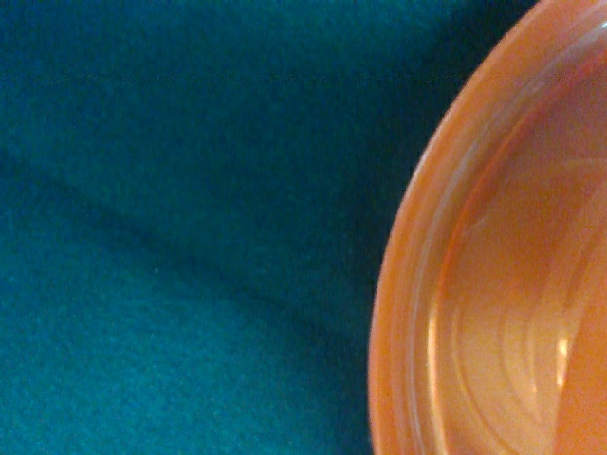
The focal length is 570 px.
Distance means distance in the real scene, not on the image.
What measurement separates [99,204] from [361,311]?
62 mm

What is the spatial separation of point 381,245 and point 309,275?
17 mm

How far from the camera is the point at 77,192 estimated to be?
0.420ft

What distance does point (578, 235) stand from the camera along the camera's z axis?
124 millimetres

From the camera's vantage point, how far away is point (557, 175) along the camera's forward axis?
12.4cm

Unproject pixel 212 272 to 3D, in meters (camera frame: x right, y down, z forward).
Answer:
(-0.020, 0.010, 0.127)

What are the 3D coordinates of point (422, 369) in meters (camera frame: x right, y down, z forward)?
(0.025, 0.030, 0.122)

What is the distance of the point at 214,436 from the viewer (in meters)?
0.127

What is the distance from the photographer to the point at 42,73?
128mm

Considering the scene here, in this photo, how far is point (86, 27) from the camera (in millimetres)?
128

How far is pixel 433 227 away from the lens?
120mm

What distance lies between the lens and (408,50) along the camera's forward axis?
12.7 centimetres

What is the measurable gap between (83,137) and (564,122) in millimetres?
104

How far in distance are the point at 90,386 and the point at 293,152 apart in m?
0.068

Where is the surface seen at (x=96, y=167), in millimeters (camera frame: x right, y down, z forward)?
(-46, -14, 128)

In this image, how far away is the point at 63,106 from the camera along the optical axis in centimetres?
12.8

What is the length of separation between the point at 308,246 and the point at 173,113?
42mm

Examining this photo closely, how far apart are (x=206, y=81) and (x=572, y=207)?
8.3 centimetres
